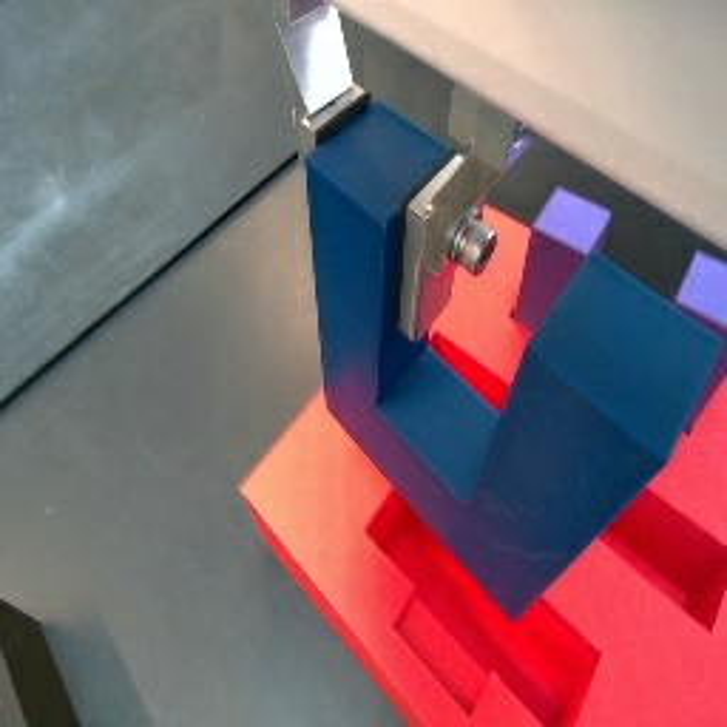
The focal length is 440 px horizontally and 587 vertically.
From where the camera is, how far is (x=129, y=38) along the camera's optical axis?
0.407 metres

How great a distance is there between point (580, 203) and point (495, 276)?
0.219 ft

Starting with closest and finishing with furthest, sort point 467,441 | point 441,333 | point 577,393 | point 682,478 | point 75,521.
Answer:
point 577,393, point 467,441, point 682,478, point 441,333, point 75,521

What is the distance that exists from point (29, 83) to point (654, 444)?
477 millimetres

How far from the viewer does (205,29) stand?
17.29 inches

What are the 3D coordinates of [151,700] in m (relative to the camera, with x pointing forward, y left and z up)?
(0.241, 0.112, -0.139)

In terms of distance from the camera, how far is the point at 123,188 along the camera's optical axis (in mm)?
394

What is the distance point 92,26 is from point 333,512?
1.314 ft

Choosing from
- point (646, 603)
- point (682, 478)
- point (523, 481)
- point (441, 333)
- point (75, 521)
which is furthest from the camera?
point (75, 521)

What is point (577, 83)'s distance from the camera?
62mm

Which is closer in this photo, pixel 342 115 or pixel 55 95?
pixel 342 115

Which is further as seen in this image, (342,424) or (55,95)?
(55,95)

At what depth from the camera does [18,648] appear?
0.749ft

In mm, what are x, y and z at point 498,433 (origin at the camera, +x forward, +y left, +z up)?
(121, -39, -14)

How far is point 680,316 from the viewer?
0.101m

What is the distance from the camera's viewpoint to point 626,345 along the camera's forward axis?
3.88 inches

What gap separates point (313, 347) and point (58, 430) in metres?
0.200

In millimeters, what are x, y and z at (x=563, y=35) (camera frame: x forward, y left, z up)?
(62, -29, 35)

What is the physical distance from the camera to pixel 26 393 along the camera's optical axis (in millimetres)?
354

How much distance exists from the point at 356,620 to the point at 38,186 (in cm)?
37.1

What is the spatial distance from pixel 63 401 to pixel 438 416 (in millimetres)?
316

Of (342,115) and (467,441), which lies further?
(467,441)

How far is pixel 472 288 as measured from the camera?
0.952 ft
